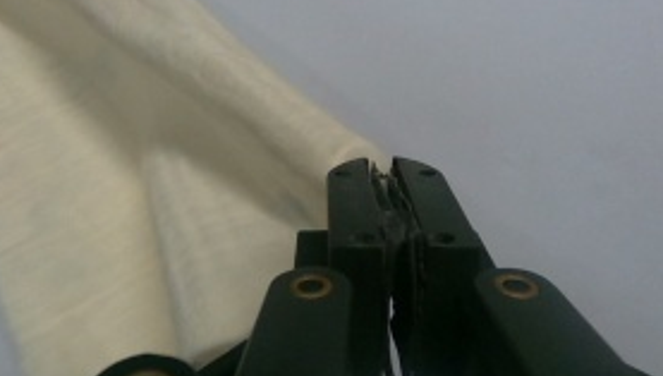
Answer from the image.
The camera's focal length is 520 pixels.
Which is closer to where the photo was taken from, pixel (522,120) or pixel (242,312)?

pixel (242,312)

At what distance from the camera does the cloth seen at (70,161) appear, in cm?

19.2

Q: distance between the cloth seen at (70,161) and pixel (522,120), in cm?

17.3

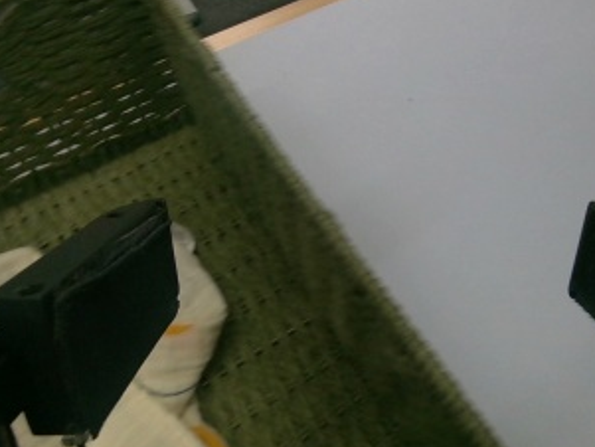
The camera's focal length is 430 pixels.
Which is closer to where the photo was taken from, pixel (70,216) or the cloth seen at (172,384)?

cloth seen at (172,384)

At what distance from the camera does pixel (202,175) appear, in cm?

29.8

Q: distance between pixel (473,264) and the cloth seen at (172,384), in cm?

18.1

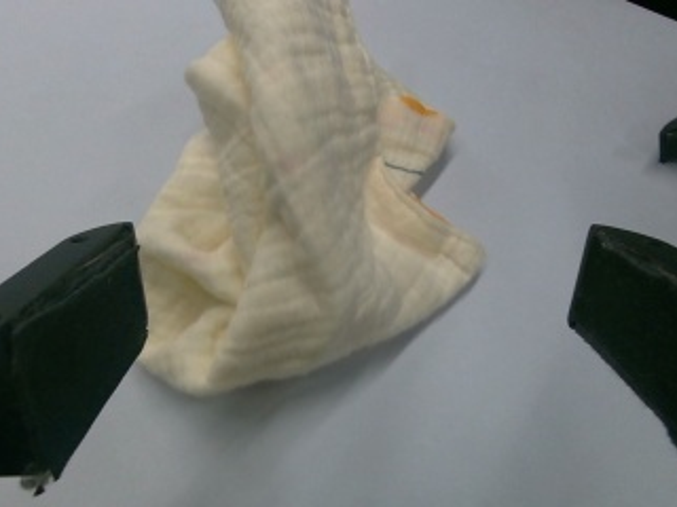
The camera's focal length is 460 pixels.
Which is closer to where the photo was taken from, the cloth seen at (303,222) or pixel (565,47)?

cloth seen at (303,222)

At what distance from the camera does pixel (81,89) appear, in cm?

24.2

Q: distance between pixel (94,465) and the cloth seen at (303,222), in cm?

10.7

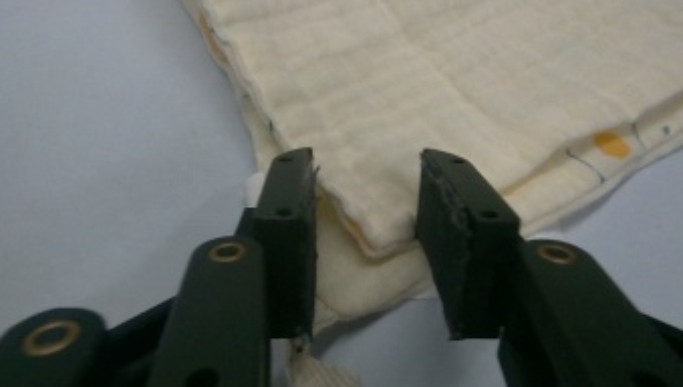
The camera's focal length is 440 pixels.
Which is closer to where the photo was taken from, pixel (544,190) or the folded cloth seen at (516,67)?

pixel (544,190)

At what distance from the camera does pixel (474,85) appear, in cm?

13.9

Q: distance between the folded cloth seen at (516,67) and pixel (281,379), in cm?

12.2

